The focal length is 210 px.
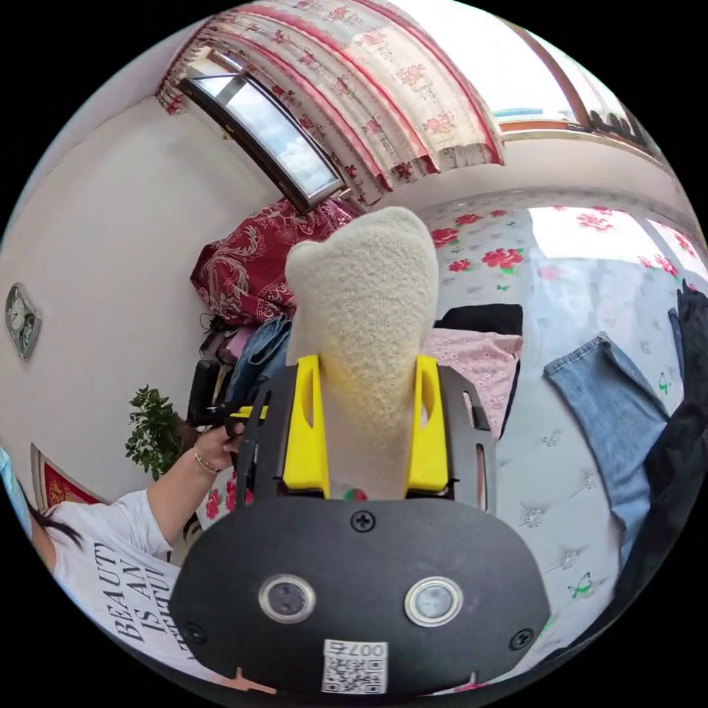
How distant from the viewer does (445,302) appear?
0.564 metres

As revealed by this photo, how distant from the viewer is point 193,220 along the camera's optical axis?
0.882 metres

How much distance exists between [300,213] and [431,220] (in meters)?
0.710

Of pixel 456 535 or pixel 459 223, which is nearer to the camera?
pixel 456 535

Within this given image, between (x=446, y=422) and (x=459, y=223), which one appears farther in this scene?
(x=459, y=223)

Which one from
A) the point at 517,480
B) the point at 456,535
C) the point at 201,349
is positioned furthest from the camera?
the point at 201,349

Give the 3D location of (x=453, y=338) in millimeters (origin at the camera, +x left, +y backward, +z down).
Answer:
(-189, -370, -47)

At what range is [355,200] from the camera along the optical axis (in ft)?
3.348

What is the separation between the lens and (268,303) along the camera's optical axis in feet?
2.762

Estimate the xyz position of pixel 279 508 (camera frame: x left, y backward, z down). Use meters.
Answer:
(0.021, -0.046, 0.040)

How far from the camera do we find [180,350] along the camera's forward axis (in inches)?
37.32

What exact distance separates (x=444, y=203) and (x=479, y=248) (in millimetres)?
597

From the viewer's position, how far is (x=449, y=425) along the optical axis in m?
0.074

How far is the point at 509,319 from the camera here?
1.266 feet

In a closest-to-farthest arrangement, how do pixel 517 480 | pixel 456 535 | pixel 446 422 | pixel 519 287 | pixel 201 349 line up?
pixel 456 535 < pixel 446 422 < pixel 517 480 < pixel 519 287 < pixel 201 349

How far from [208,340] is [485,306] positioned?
1240 mm

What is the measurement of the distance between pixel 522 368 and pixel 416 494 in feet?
1.415

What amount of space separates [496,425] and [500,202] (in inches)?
47.15

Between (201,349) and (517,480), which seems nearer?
(517,480)

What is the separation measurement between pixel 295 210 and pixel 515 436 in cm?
130.7

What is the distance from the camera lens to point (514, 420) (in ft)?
0.991

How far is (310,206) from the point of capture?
0.911 m

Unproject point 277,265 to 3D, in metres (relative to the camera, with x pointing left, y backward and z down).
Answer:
(0.372, -0.891, -0.463)
